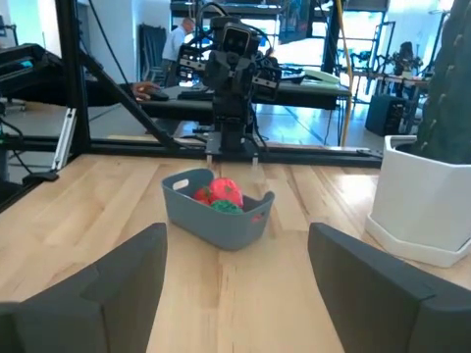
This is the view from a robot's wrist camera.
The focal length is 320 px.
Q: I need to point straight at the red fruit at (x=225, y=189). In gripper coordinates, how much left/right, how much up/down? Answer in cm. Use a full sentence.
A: To line the gripper up with the red fruit at (x=225, y=189) in its own frame, it should move 0.7 centimeters to the right and 11.6 centimeters down.
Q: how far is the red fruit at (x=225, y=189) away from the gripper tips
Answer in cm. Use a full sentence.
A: The distance separating the red fruit at (x=225, y=189) from the fingertips is 33.9 centimeters.
